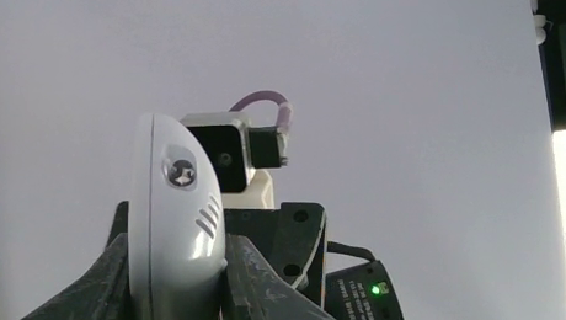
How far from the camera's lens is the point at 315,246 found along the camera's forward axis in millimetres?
245

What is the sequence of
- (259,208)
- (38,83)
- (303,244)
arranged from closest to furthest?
(303,244), (259,208), (38,83)

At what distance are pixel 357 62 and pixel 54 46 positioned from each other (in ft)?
1.64

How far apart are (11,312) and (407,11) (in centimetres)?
81.8

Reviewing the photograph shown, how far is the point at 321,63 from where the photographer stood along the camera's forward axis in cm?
90.3

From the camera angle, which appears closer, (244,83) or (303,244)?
(303,244)

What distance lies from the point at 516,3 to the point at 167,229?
99.6 centimetres

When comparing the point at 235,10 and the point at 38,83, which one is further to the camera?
the point at 235,10

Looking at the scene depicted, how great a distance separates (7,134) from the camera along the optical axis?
0.80 m

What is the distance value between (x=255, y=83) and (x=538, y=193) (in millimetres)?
510

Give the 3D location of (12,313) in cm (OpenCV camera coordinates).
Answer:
(-43.2, 24.6, 78.2)

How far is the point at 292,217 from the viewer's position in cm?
25.5

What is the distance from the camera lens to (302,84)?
895mm

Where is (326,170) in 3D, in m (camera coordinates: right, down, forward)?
(0.067, 0.018, 0.896)

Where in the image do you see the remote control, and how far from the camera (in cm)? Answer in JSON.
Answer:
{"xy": [172, 198], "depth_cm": 10.7}

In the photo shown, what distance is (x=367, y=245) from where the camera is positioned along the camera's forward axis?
2.964ft

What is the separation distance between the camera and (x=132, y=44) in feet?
2.77

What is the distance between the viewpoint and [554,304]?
96.0 cm
